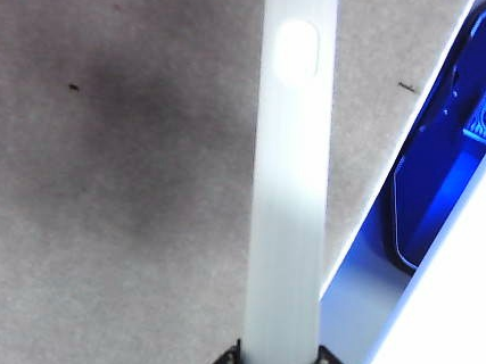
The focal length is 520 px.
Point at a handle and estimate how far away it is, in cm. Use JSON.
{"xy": [286, 237], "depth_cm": 11.5}
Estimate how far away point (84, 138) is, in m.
0.258
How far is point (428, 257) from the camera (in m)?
0.255
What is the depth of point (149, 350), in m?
0.275
